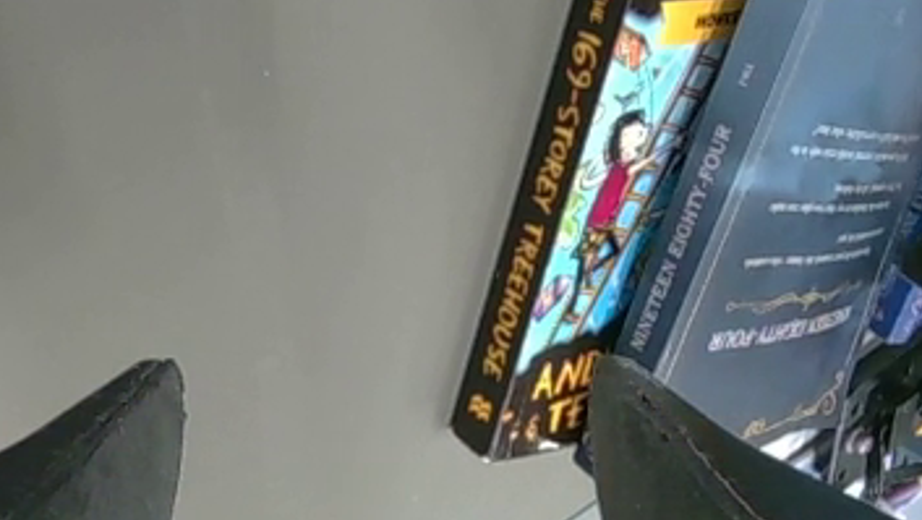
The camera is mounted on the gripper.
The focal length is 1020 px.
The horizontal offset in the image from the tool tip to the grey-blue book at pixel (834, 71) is one hundred twenty-one millimetres right.
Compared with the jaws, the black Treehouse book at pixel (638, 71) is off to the right.
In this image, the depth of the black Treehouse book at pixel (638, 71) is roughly two hundred fifty-six millimetres.
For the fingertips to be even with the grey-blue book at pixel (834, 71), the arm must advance one hundred thirty-four millimetres.
